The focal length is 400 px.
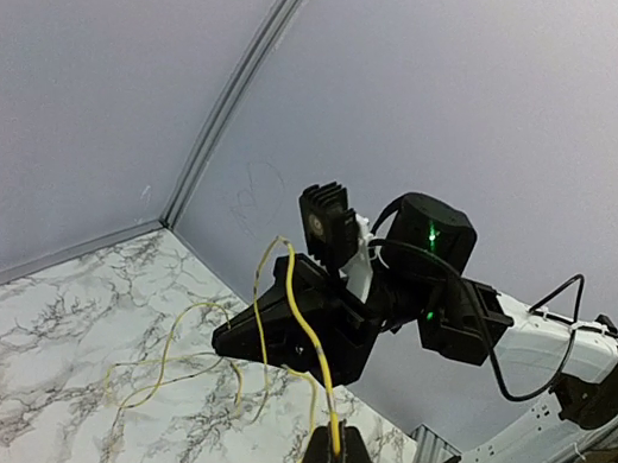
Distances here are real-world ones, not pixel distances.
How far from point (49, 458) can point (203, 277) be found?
47.9 centimetres

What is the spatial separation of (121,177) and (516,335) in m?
0.66

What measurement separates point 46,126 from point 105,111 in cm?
10.0

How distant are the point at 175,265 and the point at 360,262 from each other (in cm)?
58.3

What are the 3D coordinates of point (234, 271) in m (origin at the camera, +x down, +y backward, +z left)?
(0.086, -0.864, 0.162)

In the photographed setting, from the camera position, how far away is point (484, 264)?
653 mm

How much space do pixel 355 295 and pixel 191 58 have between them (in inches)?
20.31

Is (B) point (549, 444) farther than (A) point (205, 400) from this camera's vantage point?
No

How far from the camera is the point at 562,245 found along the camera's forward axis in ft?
1.93

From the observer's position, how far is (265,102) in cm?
75.0

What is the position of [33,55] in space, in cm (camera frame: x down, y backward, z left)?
(-20.5, -36.4, 32.4)

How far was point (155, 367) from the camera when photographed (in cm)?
56.2

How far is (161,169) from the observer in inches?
29.65

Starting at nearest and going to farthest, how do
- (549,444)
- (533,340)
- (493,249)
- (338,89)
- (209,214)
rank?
(533,340) → (549,444) → (493,249) → (338,89) → (209,214)

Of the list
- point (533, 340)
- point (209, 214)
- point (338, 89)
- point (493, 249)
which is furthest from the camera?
point (209, 214)

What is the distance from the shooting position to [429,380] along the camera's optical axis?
2.443ft

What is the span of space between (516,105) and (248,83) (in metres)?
0.50

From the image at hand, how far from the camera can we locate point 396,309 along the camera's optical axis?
0.33 m

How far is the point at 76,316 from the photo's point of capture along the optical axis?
54.5 centimetres

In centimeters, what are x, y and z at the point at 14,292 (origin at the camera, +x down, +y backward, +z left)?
(9.2, -50.3, 45.6)

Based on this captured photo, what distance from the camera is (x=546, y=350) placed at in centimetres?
34.5

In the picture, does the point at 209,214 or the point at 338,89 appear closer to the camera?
the point at 338,89

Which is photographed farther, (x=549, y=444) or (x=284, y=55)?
(x=284, y=55)
